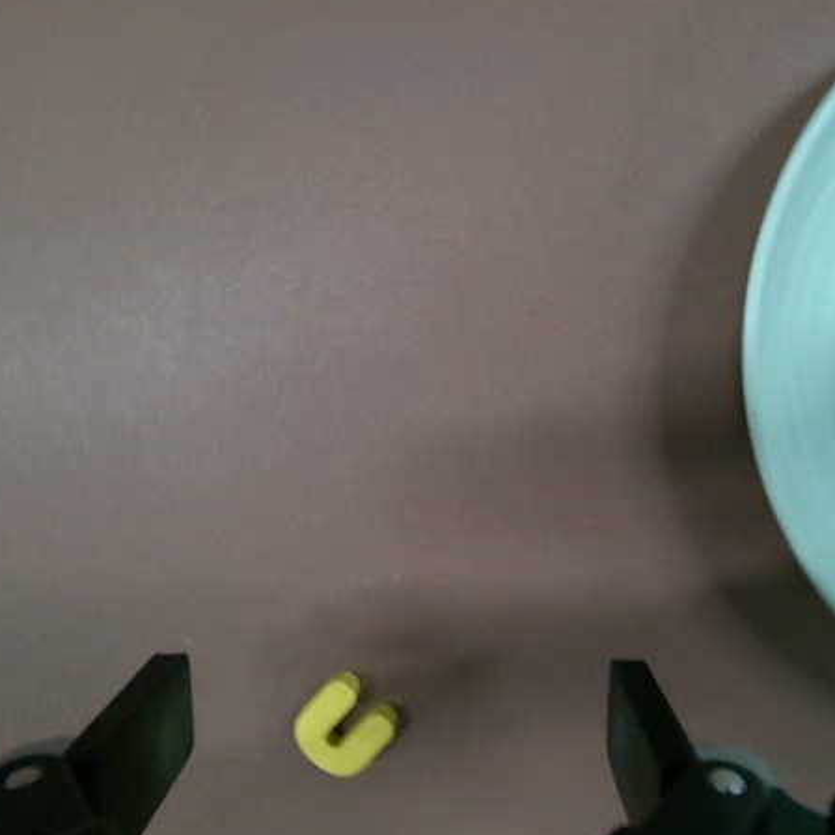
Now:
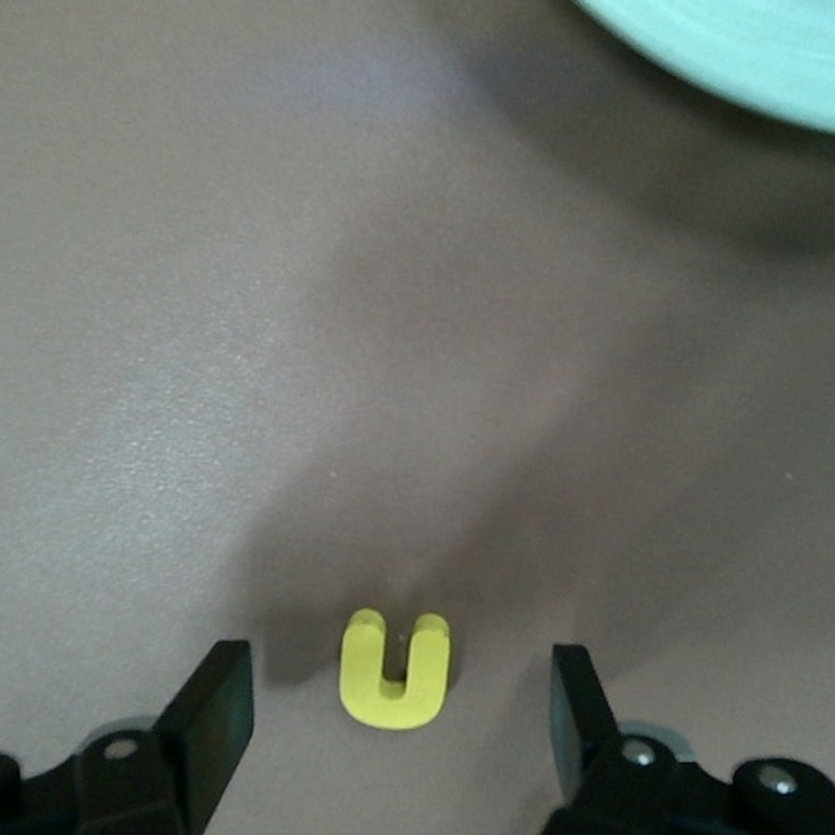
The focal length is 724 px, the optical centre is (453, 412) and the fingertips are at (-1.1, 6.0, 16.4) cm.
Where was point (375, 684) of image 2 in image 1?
[325, 731]
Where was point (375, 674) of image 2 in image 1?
[330, 723]
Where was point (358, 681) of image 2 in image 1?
[313, 724]
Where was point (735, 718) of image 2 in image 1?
out of view
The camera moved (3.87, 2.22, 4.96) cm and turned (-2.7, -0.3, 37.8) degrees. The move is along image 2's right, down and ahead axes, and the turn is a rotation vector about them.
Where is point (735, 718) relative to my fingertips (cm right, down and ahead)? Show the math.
Same point in image 1: out of view, so can't triangulate
Estimated depth ~ 16.7 cm
Right of the camera = (x - centre x) * depth / focal length = (735 - 453) * 16.7 / 724 = 6.5 cm
Down from the camera = (y - centre y) * depth / focal length = (718 - 412) * 16.7 / 724 = 7.1 cm
Offset = (right, down, depth) - fingertips = (6.5, 7.1, 16.7) - (-1.1, 6.0, 16.4) = (7.6, 1.1, 0.3) cm
Between the fingers? no
